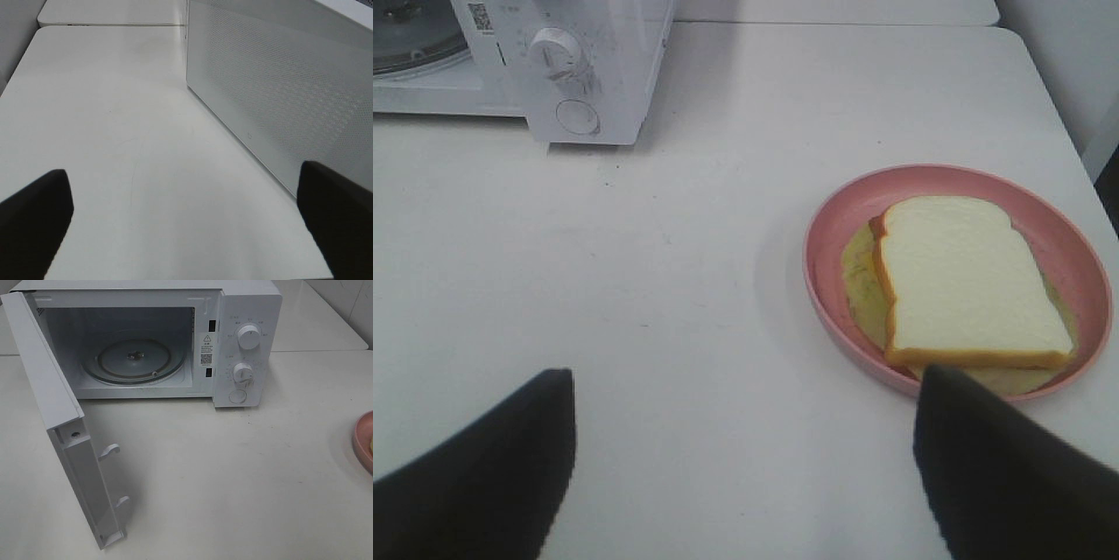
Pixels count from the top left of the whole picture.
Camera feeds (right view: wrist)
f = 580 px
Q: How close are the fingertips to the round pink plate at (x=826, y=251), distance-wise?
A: 33.1 cm
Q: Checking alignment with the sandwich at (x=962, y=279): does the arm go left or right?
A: right
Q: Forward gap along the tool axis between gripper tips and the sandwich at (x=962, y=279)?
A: 24.2 cm
